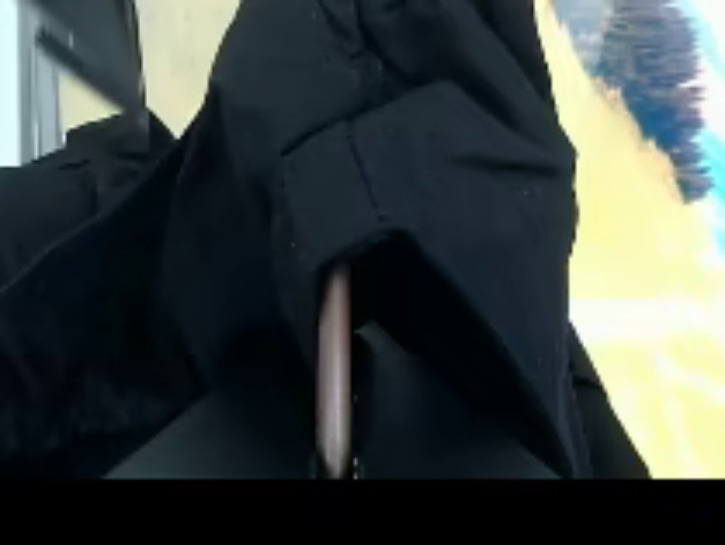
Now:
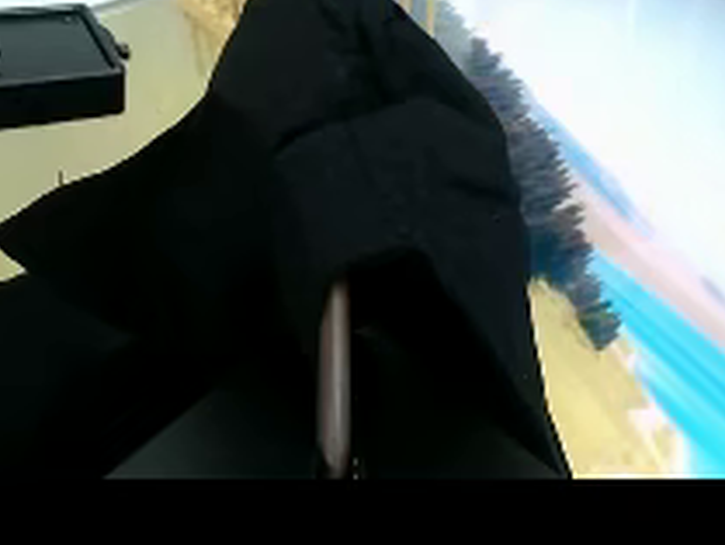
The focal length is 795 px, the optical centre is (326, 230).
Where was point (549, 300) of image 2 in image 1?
[653, 158]
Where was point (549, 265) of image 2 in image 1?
[661, 131]
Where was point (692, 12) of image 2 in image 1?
out of view
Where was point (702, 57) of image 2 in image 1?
out of view
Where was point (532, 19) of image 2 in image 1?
out of view
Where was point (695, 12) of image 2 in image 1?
out of view
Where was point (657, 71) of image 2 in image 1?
out of view
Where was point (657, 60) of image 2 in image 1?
out of view
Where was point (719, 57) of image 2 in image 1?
out of view
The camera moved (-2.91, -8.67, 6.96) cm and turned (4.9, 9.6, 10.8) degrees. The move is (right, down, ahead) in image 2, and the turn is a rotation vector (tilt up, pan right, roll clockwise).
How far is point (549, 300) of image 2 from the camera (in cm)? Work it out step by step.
Match in image 1: (653, 158)
Lens distortion: small
Corrected for the turn = (653, 158) rotated by (-4.9, -9.6, -10.8) degrees = (493, 183)
Shift in y = 183 - 300 = -117 px
Pixels from centre = 183 - 230 = -47 px
Depth = (focal length * move down - pixels from centre * move ahead) / shift = (795 * (-8.67) - (-47) * 6.96) / (-117) = (-6892.65 - (-327.12)) / (-117) = -6565.53 / (-117) = 56.1 cm
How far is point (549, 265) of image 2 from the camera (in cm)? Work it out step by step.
Match in image 1: (661, 131)
Lens distortion: small
Corrected for the turn = (661, 131) rotated by (-4.9, -9.6, -10.8) degrees = (495, 157)
Shift in y = 157 - 265 = -108 px
Pixels from centre = 157 - 230 = -73 px
Depth = (focal length * move down - pixels from centre * move ahead) / shift = (795 * (-8.67) - (-73) * 6.96) / (-108) = (-6892.65 - (-508.08)) / (-108) = -6384.57 / (-108) = 59.1 cm
